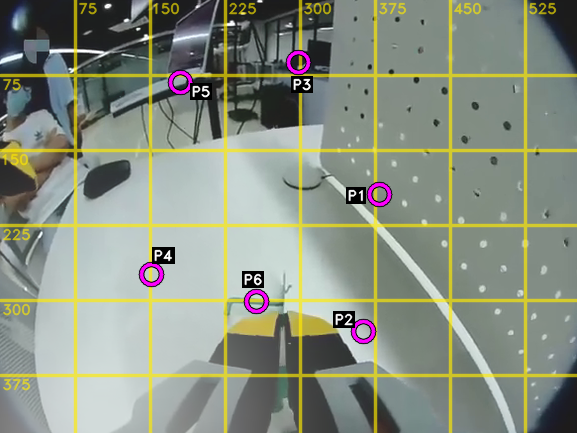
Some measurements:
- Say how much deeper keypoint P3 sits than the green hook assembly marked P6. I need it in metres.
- Roughly 1.926 m.
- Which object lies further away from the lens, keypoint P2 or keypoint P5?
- Keypoint P5.
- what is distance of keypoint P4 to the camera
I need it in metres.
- Roughly 0.153 m.
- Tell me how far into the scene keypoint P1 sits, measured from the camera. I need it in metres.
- Its depth is about 0.191 m.
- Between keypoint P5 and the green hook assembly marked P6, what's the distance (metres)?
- About 0.505 m.
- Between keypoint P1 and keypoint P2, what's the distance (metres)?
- It comes to 0.126 m.
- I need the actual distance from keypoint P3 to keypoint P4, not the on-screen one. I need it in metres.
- That's roughly 2.745 m.
